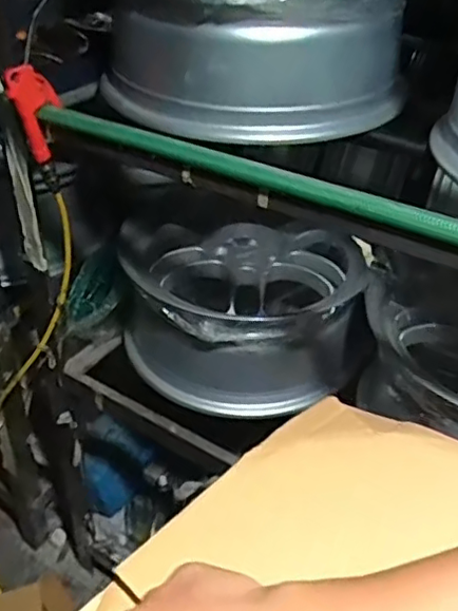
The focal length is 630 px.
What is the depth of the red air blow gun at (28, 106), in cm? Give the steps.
Endpoints: (10, 68), (49, 162)
Real span ≈ 13.6 cm
Span in the image = √((49 − 10)² + (162 − 68)²) = 102 px
Depth = focal length × real span / span in the image = 630 × 13.6 / 102 = 84.0 cm
